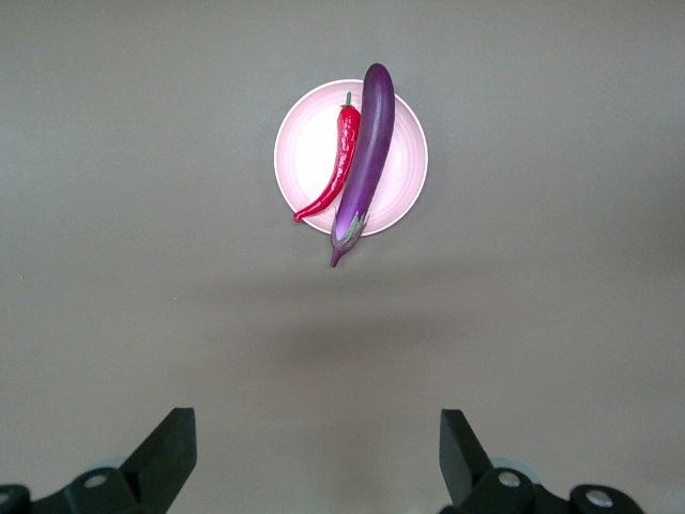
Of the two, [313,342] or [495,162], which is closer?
[495,162]

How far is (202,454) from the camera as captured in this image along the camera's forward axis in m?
0.634

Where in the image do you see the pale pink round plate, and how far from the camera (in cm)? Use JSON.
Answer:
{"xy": [293, 151], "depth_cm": 54.3}

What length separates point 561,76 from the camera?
530mm

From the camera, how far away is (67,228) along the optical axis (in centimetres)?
57.4

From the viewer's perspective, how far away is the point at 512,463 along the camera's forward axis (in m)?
0.625

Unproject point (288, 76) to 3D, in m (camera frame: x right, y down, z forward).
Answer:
(-0.074, -0.240, 0.535)

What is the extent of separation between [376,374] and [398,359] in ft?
0.131

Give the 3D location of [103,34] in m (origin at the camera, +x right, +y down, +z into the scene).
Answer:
(-0.312, -0.292, 0.528)

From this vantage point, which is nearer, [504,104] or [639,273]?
[504,104]

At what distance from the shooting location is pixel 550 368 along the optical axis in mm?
600

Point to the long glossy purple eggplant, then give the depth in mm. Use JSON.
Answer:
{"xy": [362, 144], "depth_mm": 487}

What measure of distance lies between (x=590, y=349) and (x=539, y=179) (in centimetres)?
25.8

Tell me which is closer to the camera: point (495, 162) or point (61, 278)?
point (495, 162)

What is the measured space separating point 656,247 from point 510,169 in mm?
234

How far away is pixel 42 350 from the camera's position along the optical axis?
0.608 m

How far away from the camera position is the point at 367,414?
2.026 ft

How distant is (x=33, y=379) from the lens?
61.6 centimetres

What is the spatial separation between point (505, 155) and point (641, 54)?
20.7 centimetres
